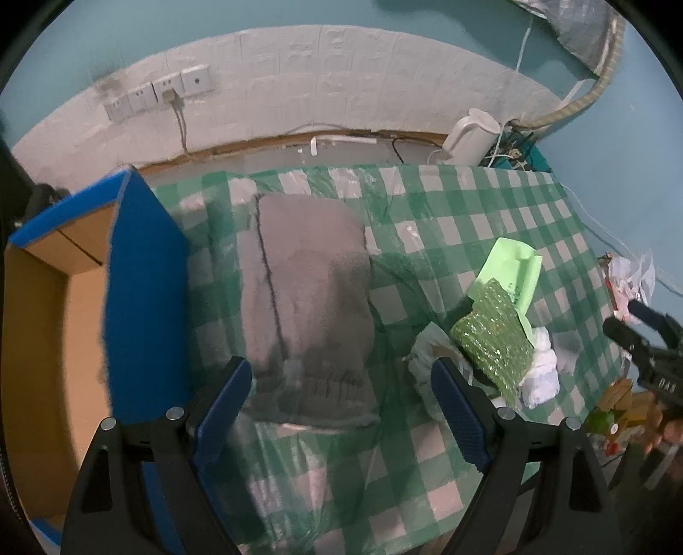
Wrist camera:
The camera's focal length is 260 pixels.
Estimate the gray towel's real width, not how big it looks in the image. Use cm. approximately 9.5 centimeters
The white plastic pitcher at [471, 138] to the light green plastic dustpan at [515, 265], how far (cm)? approximately 58.3 centimeters
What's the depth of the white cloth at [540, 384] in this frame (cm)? approximately 19.1 centimeters
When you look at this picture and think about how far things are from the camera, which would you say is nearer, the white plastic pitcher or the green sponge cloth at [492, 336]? the green sponge cloth
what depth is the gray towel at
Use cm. approximately 16.8 centimeters
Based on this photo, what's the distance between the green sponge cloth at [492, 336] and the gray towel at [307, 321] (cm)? approximately 15.4 centimeters
